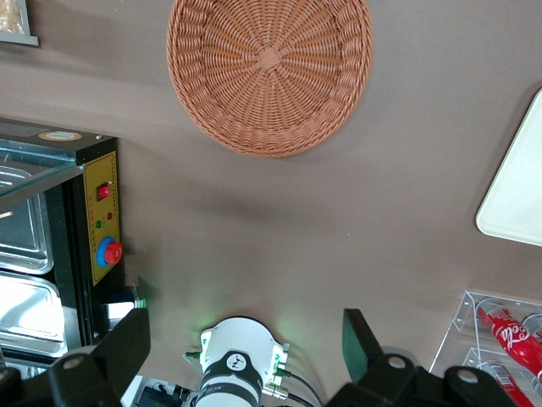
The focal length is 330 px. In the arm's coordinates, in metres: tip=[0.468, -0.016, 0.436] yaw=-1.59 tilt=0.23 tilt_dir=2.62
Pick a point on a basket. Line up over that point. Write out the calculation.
Basket: at (269, 74)
Where the gripper would land: (291, 153)
Offset right in the picture ≈ -0.037 m
Offset up in the picture ≈ 0.118 m
Picture right, in the arm's axes = (cos(yaw), sin(yaw)) = (cos(-1.59), sin(-1.59)) = (-0.019, -1.000)
Picture up, in the arm's axes = (-sin(yaw), cos(yaw)) = (1.000, -0.019)
Move = offset right * picture right + offset up * picture up = -0.037 * (-0.019, -1.000) + 0.118 * (1.000, -0.019) = (0.119, 0.035) m
New position = tip + move = (0.468, -0.016) + (0.119, 0.035) = (0.587, 0.019) m
Length of the move = sqrt(0.119^2 + 0.035^2) = 0.124 m
Lined up to begin with (within 0.02 m)? 0.124 >= 0.02, so no
